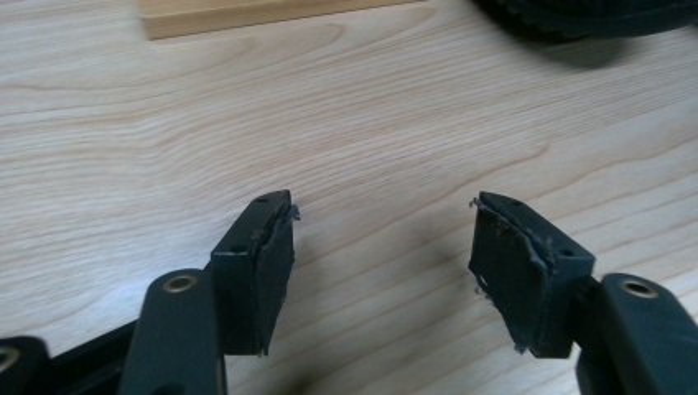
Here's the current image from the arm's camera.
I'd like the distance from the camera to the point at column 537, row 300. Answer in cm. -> about 6.9 cm
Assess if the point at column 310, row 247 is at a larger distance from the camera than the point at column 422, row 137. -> no
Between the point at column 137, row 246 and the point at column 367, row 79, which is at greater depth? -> the point at column 367, row 79
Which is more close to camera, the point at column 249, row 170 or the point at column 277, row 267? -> the point at column 277, row 267
